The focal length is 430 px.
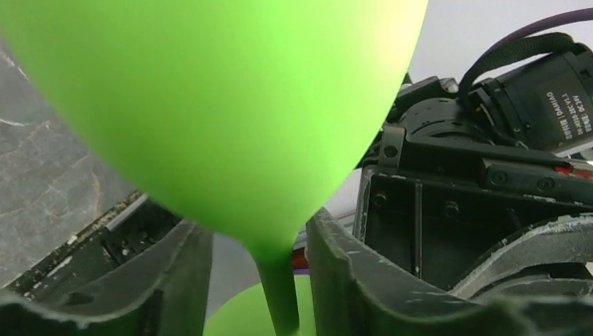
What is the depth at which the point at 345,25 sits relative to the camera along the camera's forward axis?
84 millimetres

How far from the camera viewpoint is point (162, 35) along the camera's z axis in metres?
0.072

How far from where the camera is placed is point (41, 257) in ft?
1.701

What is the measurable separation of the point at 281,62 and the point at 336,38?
0.012m

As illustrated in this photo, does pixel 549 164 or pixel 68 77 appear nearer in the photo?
pixel 68 77

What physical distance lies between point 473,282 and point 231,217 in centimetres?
10.5

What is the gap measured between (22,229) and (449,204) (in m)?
0.516

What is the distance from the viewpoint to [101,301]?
0.222 ft

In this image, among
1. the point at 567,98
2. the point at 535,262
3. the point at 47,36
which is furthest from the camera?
the point at 567,98

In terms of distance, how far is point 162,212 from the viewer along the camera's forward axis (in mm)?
698

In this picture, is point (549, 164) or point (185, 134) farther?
point (549, 164)

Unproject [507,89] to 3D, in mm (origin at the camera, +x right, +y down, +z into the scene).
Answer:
(121, -45, 255)

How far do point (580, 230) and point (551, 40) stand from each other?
0.131 m

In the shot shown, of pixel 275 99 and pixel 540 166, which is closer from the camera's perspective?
pixel 275 99

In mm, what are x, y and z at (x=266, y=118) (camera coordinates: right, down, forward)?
(-6, -10, 86)

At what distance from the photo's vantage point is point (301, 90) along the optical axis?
0.085 m

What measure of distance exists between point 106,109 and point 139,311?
0.039 m

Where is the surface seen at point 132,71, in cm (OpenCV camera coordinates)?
(-2.9, -1.7, 7.5)

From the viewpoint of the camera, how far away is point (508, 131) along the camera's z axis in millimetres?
255

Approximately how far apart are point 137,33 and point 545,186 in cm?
18.0

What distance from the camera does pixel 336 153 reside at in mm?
99

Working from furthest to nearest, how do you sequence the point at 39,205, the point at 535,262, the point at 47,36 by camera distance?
the point at 39,205
the point at 535,262
the point at 47,36

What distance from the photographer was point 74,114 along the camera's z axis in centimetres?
8.2
